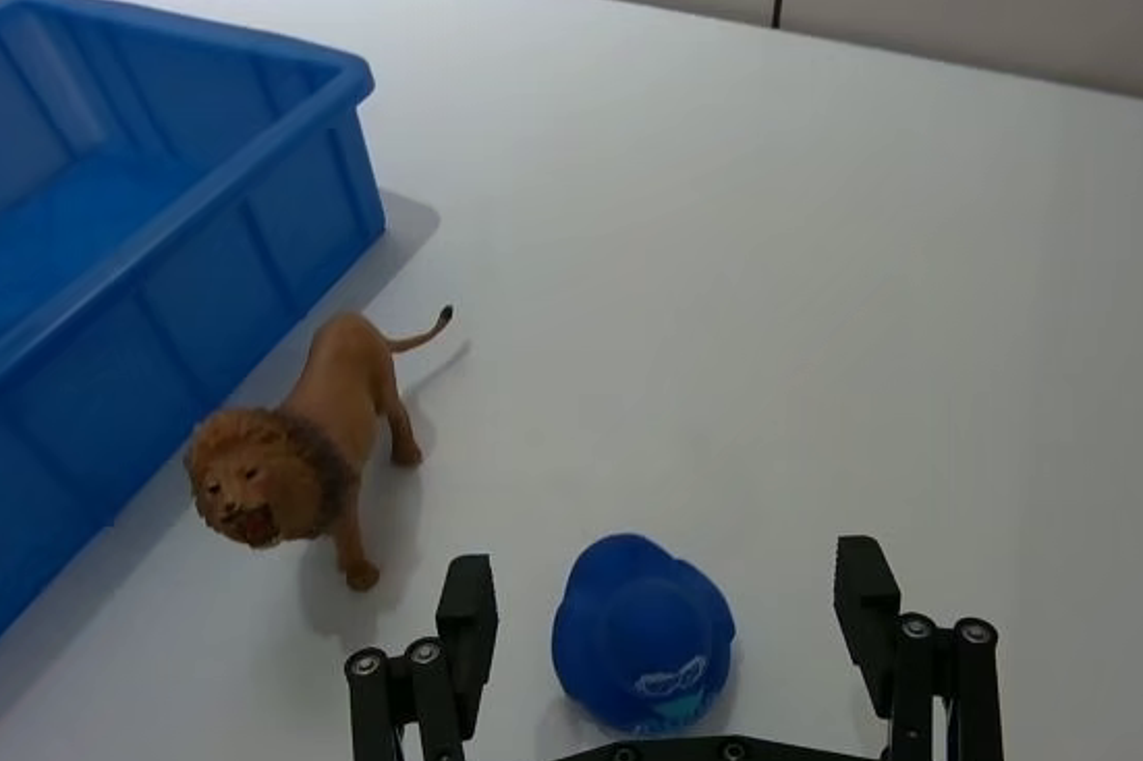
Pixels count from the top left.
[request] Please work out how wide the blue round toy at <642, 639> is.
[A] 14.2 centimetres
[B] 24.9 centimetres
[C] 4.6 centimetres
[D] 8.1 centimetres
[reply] C
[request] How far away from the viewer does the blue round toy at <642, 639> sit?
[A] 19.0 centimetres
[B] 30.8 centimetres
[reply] A
